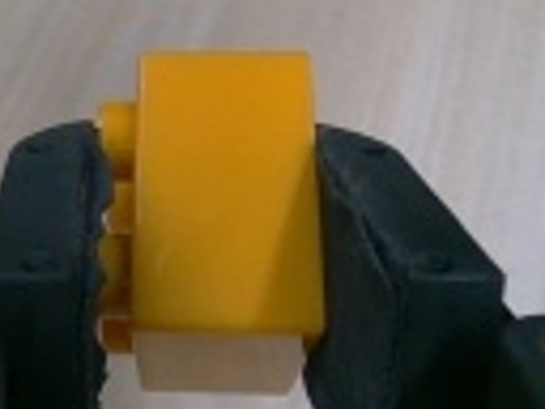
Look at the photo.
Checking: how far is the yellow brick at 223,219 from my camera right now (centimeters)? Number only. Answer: 9.8
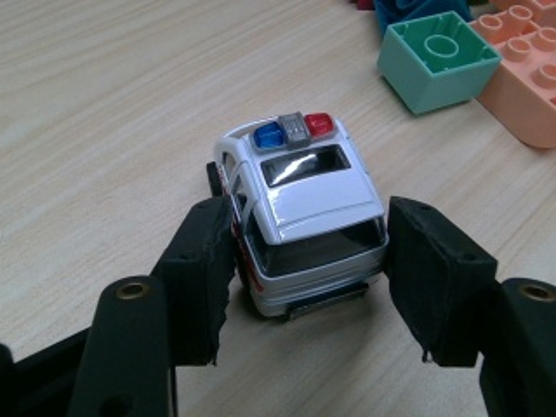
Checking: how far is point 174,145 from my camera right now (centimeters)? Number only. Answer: 14.5
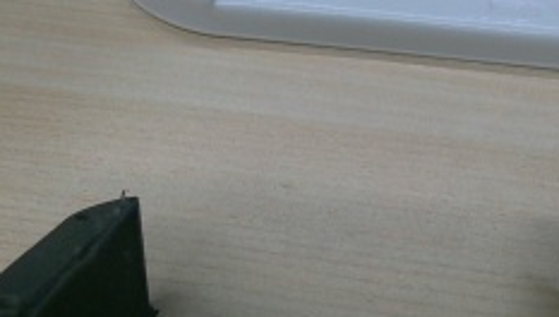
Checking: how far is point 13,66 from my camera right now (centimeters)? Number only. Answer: 13.6
